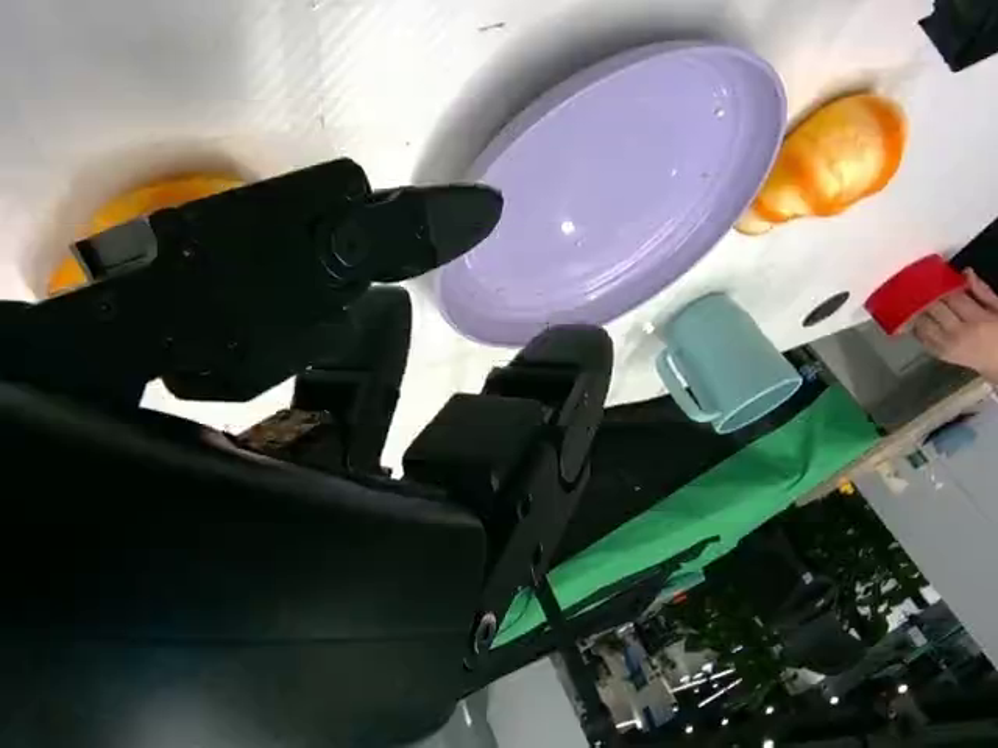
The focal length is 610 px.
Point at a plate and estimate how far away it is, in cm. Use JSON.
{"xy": [624, 173], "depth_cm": 31.4}
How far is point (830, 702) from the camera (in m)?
3.829
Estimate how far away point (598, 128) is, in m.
0.275
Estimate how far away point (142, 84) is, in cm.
18.1
